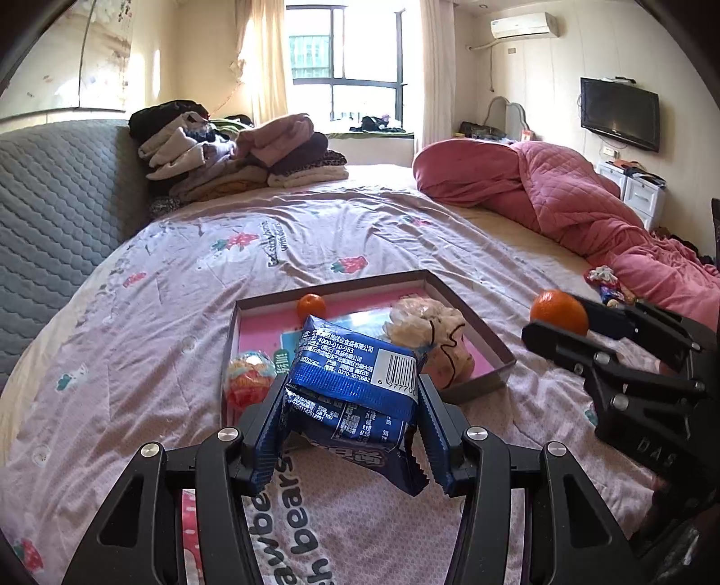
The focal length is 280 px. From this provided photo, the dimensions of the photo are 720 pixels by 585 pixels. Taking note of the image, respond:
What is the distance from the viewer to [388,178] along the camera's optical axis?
119.0cm

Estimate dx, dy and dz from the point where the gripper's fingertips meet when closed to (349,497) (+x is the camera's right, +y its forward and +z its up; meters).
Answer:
(-0.005, 0.055, -0.117)

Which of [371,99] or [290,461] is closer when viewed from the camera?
[290,461]

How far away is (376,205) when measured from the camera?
2.535ft

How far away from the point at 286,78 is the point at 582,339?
2.822 metres

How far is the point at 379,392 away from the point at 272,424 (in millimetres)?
40

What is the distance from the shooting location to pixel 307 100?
8.578ft

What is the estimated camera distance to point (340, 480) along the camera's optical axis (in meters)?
0.199

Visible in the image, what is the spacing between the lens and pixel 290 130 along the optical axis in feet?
3.406

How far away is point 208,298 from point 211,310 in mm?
45

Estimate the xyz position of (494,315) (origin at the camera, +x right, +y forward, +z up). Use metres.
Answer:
(0.207, 0.377, -0.010)

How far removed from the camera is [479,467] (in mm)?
62

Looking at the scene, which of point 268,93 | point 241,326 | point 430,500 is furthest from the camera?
point 268,93

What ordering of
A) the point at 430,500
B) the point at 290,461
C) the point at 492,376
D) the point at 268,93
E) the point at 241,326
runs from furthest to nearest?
the point at 268,93
the point at 241,326
the point at 492,376
the point at 290,461
the point at 430,500

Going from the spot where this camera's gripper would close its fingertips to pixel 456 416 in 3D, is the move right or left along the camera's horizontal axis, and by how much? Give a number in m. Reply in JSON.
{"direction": "right", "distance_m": 0.035}

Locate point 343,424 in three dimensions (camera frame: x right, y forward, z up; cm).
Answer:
(-0.4, 8.8, -3.9)

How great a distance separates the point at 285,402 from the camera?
92 millimetres

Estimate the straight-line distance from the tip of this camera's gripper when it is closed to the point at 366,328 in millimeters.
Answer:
232

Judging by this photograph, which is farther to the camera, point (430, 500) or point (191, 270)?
point (191, 270)

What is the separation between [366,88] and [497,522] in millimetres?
3889

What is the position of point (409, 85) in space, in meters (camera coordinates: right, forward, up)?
(0.666, 2.584, 2.768)

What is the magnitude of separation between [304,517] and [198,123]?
1.555 m

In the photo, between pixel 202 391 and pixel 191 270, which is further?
pixel 191 270

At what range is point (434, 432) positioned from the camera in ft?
0.273

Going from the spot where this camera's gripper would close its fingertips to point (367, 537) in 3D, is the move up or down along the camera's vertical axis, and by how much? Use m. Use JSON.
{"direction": "down", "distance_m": 0.139}

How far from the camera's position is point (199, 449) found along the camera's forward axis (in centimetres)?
6.6

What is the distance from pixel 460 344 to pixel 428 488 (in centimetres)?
13.4
